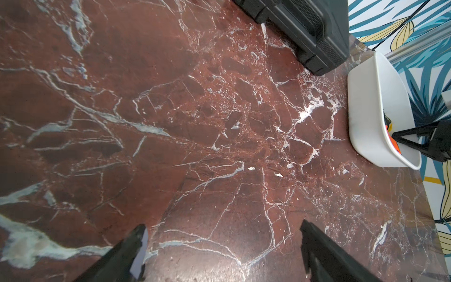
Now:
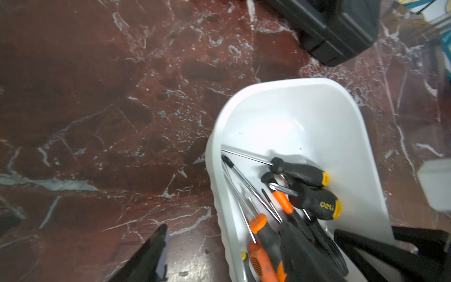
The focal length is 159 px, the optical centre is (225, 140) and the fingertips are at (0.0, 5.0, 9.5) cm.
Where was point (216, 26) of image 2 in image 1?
[242, 38]
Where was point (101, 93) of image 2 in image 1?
[172, 70]
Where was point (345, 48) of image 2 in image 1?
[328, 61]
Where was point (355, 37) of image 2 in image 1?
[335, 54]
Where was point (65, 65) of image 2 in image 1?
[149, 47]
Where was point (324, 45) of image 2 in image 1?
[314, 58]
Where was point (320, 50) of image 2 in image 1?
[311, 62]
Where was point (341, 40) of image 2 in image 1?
[326, 55]
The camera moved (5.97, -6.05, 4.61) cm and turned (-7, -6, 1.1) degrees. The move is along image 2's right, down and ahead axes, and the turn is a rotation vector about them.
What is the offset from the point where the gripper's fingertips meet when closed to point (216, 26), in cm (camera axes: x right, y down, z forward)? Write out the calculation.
In image 1: (242, 38)
Lens distortion: small
Without the rotation = (242, 38) rotated by (7, 6, -1.1) degrees = (259, 5)
Parallax in x = 259 − 216 = 43 px
Pixels from centre = 259 − 225 = 34 px
Depth = (focal length × move right − pixels from centre × move ahead) ÷ parallax = (159 × 5.97 − 34 × 4.61) ÷ 43 = (949.23 − 156.74) ÷ 43 = 792.49 ÷ 43 = 18.4 cm
Right of the camera ≈ -1.0 cm
Down from the camera ≈ -12.3 cm
Offset = (right, down, depth) − fingertips = (-1.0, -12.3, 18.4) − (0.0, 5.0, 9.5) = (-1.0, -17.3, 8.9) cm
Would closing now pinch that exact spot? no
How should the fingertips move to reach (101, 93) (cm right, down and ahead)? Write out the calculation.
In image 1: (172, 70)
Lens distortion: small
Without the rotation = (172, 70) rotated by (7, 6, -1.1) degrees = (186, 49)
Parallax in x = 186 − 101 = 85 px
Pixels from centre = 186 − 225 = -39 px
Depth = (focal length × move right − pixels from centre × move ahead) ÷ parallax = (159 × 5.97 − (-39) × 4.61) ÷ 85 = (949.23 − (-179.79)) ÷ 85 = 1129.02 ÷ 85 = 13.3 cm
Right of the camera ≈ -10.4 cm
Down from the camera ≈ -3.7 cm
Offset = (right, down, depth) − fingertips = (-10.4, -3.7, 13.3) − (0.0, 5.0, 9.5) = (-10.4, -8.7, 3.8) cm
Would closing now pinch that exact spot? no
